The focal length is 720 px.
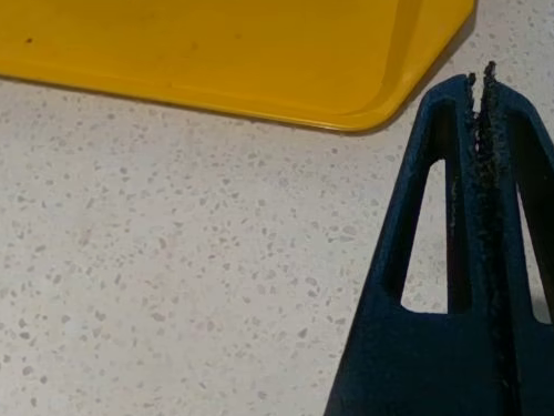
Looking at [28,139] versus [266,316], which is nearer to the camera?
[266,316]

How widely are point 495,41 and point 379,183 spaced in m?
0.096

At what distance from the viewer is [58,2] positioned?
14.37 inches

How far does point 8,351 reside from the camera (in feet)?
1.033

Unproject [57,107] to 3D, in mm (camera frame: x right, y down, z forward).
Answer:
(-99, -47, 347)

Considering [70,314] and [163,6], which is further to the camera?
[163,6]

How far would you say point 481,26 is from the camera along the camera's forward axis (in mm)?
340

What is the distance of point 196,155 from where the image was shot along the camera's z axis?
33.1cm

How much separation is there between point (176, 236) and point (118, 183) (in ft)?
0.122

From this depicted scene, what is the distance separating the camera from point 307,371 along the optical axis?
297 millimetres

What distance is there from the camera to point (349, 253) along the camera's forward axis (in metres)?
0.309

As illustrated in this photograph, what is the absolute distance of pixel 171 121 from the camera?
339 millimetres

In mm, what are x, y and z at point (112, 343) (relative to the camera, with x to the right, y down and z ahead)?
(-64, 54, 310)

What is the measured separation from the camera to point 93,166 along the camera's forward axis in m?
0.336

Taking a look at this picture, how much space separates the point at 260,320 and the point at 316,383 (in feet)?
0.113

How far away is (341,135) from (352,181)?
2.3 cm

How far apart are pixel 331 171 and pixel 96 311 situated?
0.113 m

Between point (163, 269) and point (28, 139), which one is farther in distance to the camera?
point (28, 139)

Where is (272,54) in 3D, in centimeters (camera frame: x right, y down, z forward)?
(-0.2, -7.4, 34.4)

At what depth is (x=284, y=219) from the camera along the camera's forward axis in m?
0.318

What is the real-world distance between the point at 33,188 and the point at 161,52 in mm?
83
